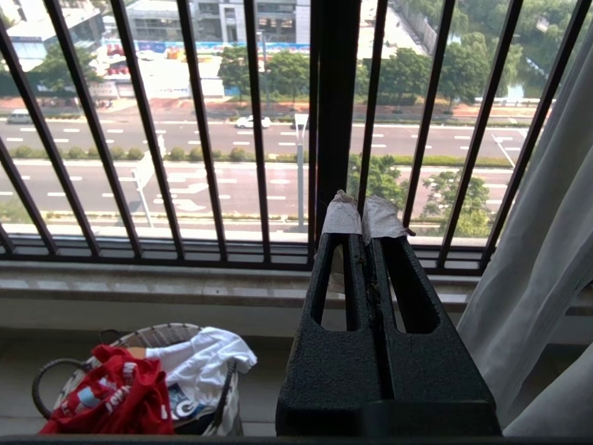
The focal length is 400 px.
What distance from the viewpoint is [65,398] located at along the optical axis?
797mm

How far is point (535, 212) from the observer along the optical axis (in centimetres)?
54.4

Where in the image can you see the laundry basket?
(52, 371)

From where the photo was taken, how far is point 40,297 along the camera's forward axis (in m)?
1.198

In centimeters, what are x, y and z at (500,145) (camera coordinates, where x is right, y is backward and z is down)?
(49.0, -92.5, -18.5)

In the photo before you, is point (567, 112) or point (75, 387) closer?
point (567, 112)

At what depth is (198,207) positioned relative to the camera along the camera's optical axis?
1.121 metres

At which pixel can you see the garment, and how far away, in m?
[114, 395], 0.770 m

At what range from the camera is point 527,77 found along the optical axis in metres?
0.812

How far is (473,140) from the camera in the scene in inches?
35.53

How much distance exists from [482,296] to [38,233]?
48.29 inches

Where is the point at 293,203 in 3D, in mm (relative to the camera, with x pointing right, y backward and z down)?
(-5, -1110, -54)

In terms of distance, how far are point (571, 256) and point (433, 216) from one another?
24.87 inches

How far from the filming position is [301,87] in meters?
0.886

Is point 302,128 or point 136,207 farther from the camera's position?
point 136,207

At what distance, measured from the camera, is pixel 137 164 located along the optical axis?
40.87 inches

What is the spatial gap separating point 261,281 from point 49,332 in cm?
72.8

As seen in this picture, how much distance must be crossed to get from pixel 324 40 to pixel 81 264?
3.104 ft

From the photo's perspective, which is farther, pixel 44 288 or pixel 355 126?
pixel 44 288
